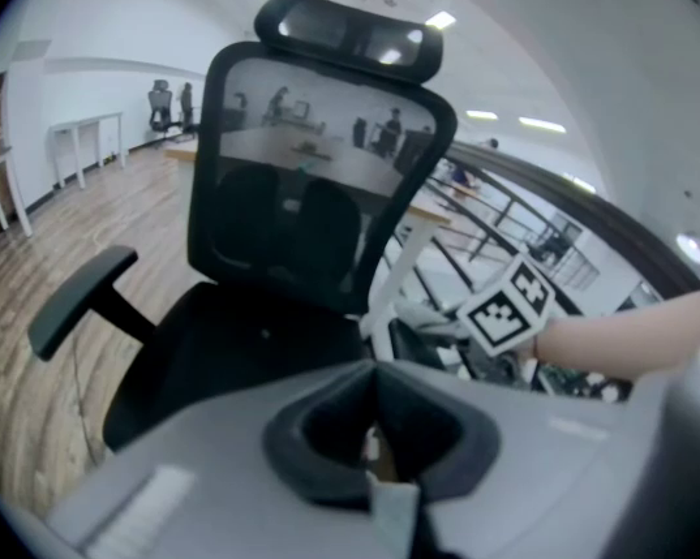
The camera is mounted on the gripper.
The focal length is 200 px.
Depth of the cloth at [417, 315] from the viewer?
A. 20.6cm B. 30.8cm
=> B. 30.8cm
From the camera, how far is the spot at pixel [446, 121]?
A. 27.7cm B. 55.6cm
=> A. 27.7cm
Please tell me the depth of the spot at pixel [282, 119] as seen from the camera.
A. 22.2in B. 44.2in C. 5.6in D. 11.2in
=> D. 11.2in
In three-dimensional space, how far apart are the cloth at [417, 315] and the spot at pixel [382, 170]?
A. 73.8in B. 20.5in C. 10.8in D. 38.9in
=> C. 10.8in
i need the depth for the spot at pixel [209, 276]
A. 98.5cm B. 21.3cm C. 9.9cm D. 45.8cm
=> D. 45.8cm
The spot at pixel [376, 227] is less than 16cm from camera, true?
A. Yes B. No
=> B. No
